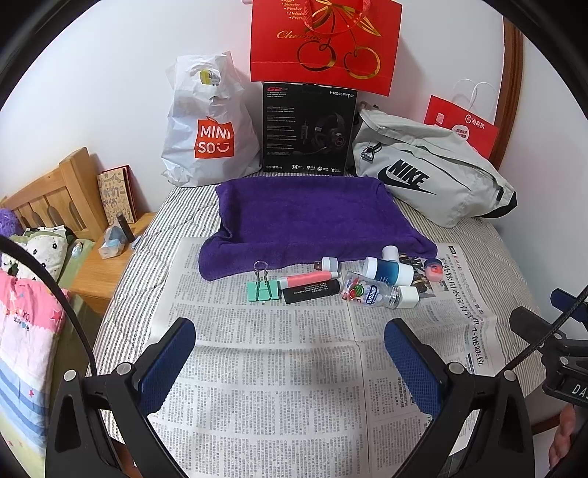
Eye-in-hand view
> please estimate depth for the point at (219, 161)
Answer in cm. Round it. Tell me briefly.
Along the camera's viewing axis, the point at (219, 161) is 44 centimetres out.
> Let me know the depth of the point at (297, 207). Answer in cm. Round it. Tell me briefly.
In camera coordinates, the point at (297, 207) has a depth of 44 centimetres.
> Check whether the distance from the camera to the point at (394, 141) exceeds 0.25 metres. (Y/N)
Y
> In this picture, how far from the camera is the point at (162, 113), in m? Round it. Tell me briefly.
In camera coordinates, the point at (162, 113) has a depth of 0.48 metres.
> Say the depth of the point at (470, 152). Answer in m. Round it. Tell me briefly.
In camera coordinates, the point at (470, 152) has a depth of 0.34 metres.
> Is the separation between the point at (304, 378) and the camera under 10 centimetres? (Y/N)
N
